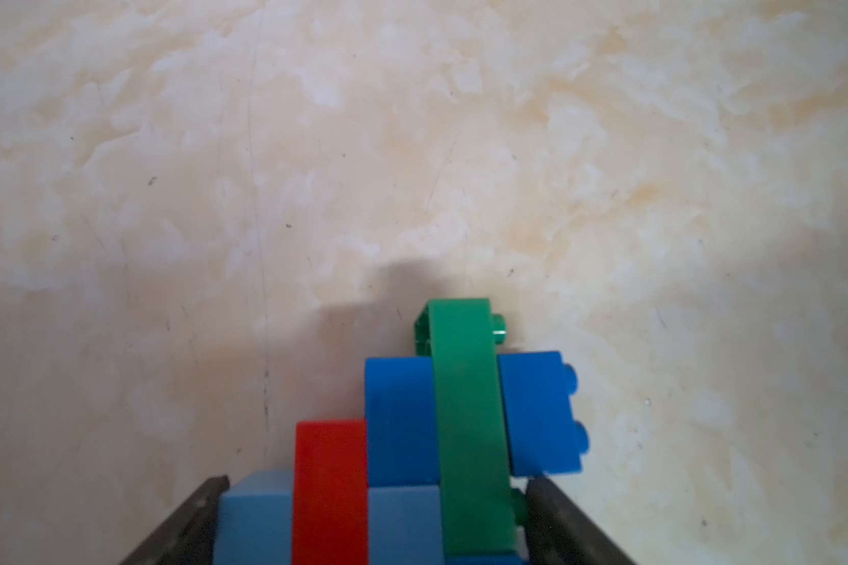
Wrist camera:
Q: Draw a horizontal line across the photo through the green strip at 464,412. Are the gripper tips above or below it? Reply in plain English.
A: The gripper tips appear below the green strip at 464,412 in the photo.
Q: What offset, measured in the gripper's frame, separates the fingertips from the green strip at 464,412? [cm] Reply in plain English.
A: 2.2 cm to the right, 2.6 cm up and 0.3 cm forward, relative to the hand.
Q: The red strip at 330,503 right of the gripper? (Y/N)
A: N.
